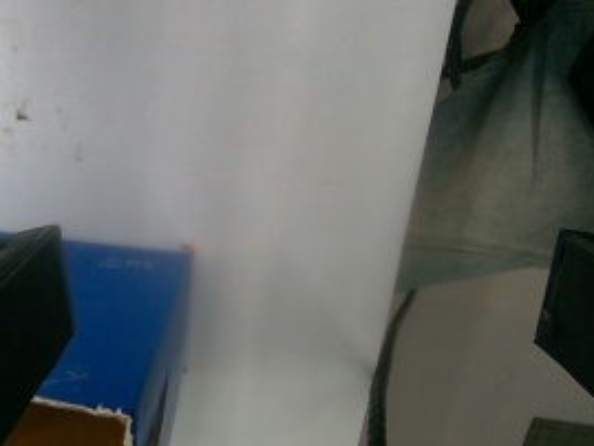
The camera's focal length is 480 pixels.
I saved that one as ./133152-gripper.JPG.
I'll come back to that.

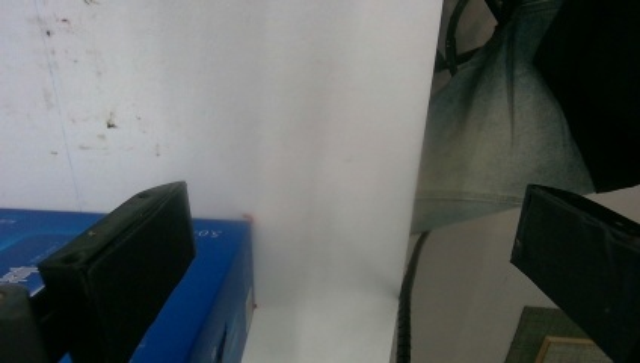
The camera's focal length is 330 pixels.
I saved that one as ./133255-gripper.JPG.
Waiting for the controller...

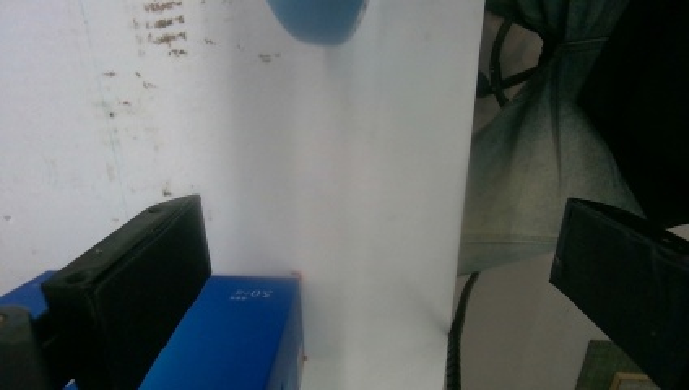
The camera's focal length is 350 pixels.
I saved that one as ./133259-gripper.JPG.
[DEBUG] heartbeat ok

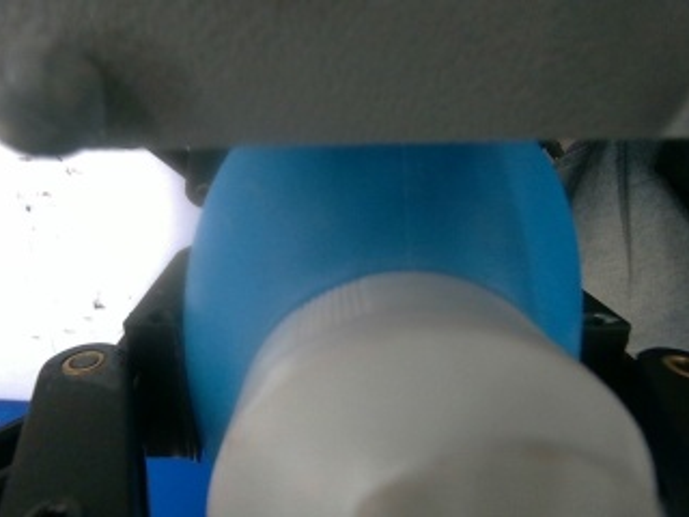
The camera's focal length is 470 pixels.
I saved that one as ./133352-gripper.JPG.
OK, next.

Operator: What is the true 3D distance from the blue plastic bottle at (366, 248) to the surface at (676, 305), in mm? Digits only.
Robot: 411
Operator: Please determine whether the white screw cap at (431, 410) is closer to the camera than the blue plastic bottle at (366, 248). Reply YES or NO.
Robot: YES
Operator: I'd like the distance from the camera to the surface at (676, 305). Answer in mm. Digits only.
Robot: 393
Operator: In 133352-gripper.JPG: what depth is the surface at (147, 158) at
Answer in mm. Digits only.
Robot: 273
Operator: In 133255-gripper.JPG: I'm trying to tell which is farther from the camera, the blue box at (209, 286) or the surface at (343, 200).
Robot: surface at (343, 200)
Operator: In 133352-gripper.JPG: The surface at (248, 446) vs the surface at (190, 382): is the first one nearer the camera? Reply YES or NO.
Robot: YES
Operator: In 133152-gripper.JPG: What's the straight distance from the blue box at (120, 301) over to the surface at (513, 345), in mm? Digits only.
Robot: 1067
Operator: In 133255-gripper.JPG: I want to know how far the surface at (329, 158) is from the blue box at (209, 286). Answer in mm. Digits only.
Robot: 135
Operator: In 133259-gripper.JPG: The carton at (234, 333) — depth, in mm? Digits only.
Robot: 256
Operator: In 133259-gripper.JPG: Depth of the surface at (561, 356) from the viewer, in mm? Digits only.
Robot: 1091
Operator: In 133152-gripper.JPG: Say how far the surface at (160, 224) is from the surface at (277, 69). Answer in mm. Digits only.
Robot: 126
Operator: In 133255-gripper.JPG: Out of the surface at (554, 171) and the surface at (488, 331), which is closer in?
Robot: surface at (554, 171)
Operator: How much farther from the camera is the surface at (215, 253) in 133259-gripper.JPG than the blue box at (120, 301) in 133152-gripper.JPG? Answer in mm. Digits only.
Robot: 71
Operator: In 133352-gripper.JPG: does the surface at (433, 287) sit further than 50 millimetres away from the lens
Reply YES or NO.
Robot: YES
